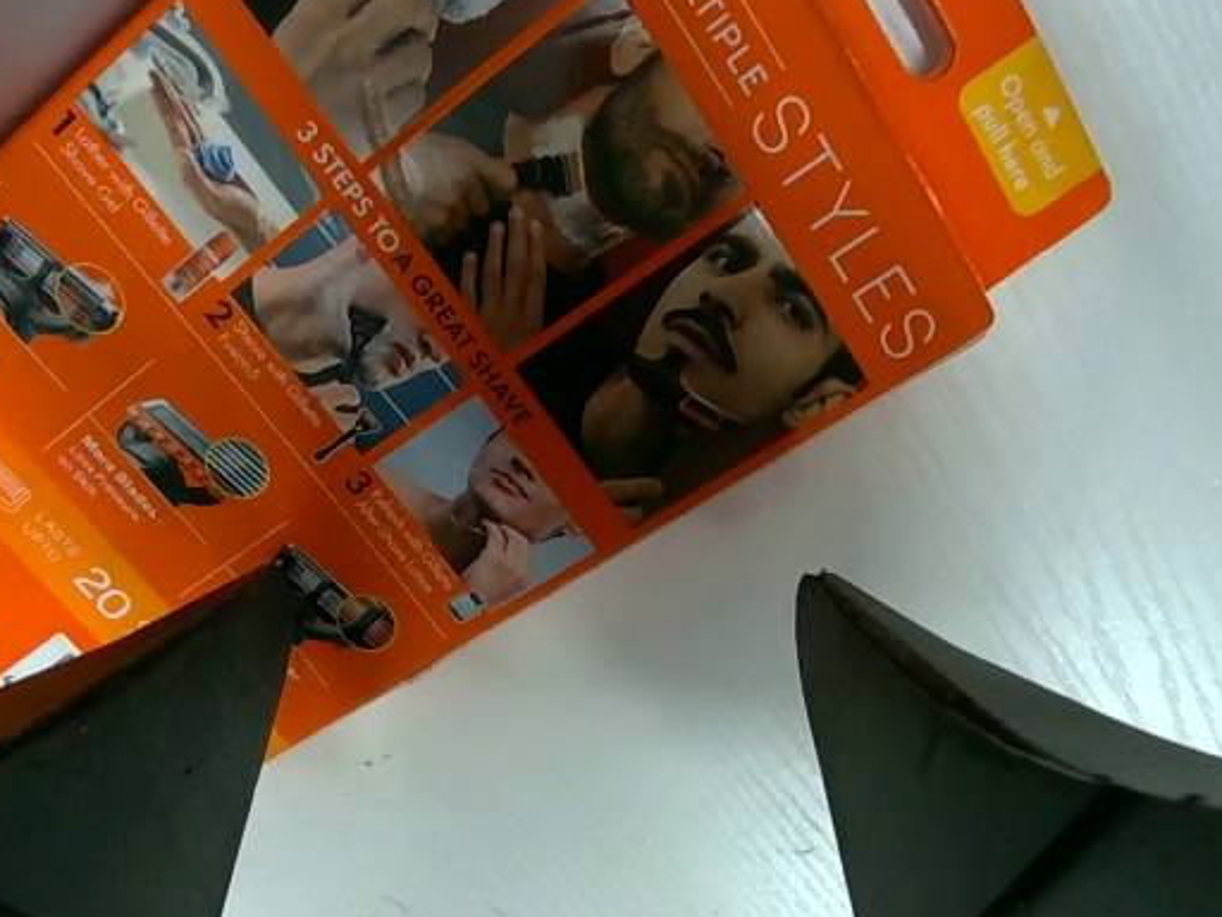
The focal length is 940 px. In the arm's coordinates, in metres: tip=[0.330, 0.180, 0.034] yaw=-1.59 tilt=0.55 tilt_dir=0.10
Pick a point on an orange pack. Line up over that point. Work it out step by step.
Orange pack: pixel (466, 228)
Spot straight below the gripper: (548, 587)
Offset right in the picture: about -0.010 m
Offset up in the picture: about 0.056 m
Picture right, in the arm's axes = (cos(yaw), sin(yaw)) = (cos(-1.59), sin(-1.59)) = (-0.019, -1.000)
Picture up, in the arm's axes = (-sin(yaw), cos(yaw)) = (1.000, -0.019)
Move = offset right * picture right + offset up * picture up = -0.010 * (-0.019, -1.000) + 0.056 * (1.000, -0.019) = (0.056, 0.009) m
New position = tip + move = (0.330, 0.180) + (0.056, 0.009) = (0.386, 0.189) m
Length of the move = sqrt(0.056^2 + 0.009^2) = 0.057 m
Already lined up (within 0.02 m)? 0.057 >= 0.02, so no
